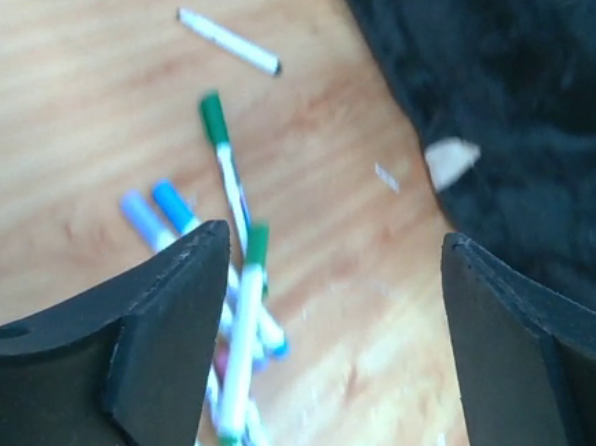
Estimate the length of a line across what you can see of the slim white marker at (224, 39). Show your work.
True size ~ 8.5 cm
Edges: (178, 14), (281, 69)
Size in the image = sqrt((281 - 178)**2 + (69 - 14)**2) = 117 px
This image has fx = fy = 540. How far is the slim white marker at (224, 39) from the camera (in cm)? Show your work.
Distance = focal length * true size / size in the image = 540 * 8.5 / 117 = 39.2 cm
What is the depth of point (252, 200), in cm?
35.3
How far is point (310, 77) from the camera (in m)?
0.43
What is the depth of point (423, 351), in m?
0.36
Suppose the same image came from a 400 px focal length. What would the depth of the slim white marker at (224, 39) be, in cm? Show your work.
Distance = focal length * true size / size in the image = 400 * 8.5 / 117 = 29.1 cm
